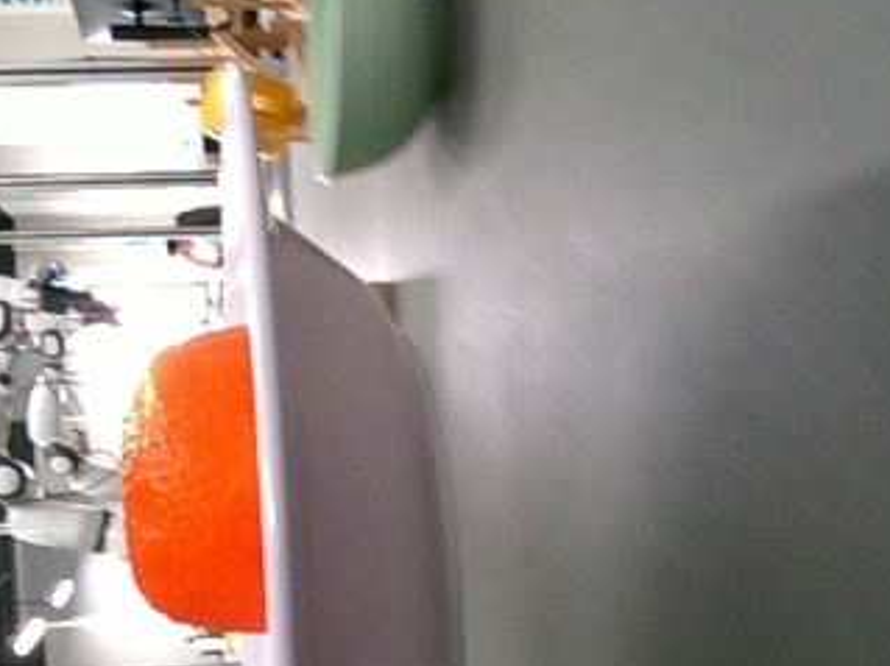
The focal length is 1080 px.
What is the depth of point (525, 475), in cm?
40.6
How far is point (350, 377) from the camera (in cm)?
17.0
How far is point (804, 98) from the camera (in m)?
0.202
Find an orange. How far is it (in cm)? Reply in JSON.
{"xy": [188, 433], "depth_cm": 20.2}
